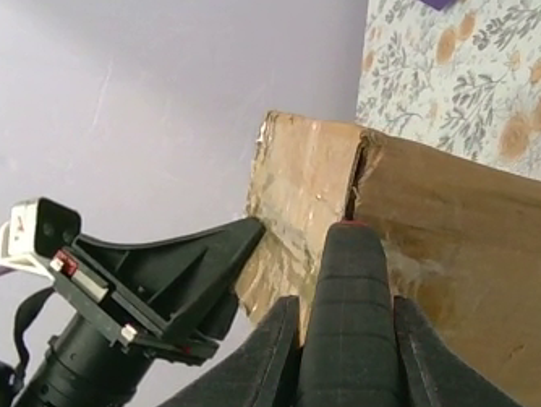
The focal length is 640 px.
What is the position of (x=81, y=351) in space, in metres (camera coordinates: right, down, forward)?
(-0.111, 0.088, 0.390)

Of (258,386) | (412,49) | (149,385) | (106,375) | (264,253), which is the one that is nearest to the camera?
(258,386)

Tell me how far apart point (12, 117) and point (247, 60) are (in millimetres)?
303

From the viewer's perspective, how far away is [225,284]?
381 mm

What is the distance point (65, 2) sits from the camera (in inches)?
33.12

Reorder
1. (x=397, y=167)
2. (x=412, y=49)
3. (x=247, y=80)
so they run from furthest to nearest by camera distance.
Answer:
1. (x=247, y=80)
2. (x=412, y=49)
3. (x=397, y=167)

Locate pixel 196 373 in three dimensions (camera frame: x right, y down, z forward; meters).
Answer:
(-0.093, 0.219, 0.829)

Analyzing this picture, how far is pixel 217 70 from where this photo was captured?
34.66 inches

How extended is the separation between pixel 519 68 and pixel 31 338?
61.8cm

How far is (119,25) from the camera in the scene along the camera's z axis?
85.5 cm

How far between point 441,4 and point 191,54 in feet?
1.185

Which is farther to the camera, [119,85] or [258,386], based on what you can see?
[119,85]

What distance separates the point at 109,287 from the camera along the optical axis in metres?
0.387

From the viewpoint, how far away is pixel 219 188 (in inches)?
33.89

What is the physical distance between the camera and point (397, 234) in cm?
22.9

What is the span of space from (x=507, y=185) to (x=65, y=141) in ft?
2.234

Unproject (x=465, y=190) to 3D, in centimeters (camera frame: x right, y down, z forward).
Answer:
(7.2, -0.5, 22.8)

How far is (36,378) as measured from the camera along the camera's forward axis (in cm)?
40.1

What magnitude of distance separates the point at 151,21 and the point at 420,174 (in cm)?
71.0

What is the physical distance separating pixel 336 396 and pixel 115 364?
0.319 m

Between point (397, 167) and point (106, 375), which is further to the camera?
point (106, 375)

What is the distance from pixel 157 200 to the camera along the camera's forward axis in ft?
2.753
